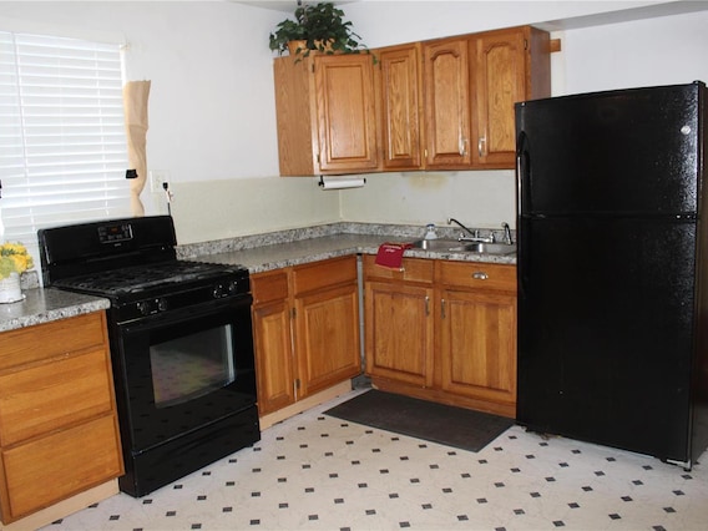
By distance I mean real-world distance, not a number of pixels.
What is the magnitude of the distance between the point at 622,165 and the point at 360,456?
1.85 m

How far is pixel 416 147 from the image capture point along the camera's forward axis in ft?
13.8

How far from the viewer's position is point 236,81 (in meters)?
4.26

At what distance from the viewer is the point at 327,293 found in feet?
13.3

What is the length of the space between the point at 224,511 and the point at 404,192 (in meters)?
2.51

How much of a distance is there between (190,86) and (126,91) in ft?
1.42

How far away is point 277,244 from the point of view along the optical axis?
4508 millimetres

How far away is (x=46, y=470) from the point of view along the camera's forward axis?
281 cm

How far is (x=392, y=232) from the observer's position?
187 inches

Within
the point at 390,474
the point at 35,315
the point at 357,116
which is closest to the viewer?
the point at 35,315

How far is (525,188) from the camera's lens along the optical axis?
3.37 metres

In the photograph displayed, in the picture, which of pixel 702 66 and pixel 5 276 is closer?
pixel 5 276

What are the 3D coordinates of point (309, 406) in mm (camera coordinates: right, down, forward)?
(-264, 845, 4088)

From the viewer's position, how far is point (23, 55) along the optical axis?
3260 millimetres

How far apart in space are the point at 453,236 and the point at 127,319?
2228 millimetres

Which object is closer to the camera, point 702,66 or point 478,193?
point 702,66

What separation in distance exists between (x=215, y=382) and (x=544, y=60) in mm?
2535

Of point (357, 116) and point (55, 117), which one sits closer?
point (55, 117)

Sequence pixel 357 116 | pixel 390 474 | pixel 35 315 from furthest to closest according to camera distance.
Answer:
pixel 357 116 → pixel 390 474 → pixel 35 315

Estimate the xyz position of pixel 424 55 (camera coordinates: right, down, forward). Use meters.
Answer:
(0.42, -1.26, 4.10)

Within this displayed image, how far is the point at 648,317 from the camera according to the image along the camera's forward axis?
3.09m

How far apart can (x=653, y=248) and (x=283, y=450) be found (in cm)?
204

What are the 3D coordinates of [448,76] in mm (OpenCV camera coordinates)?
(551, -1106, 4012)
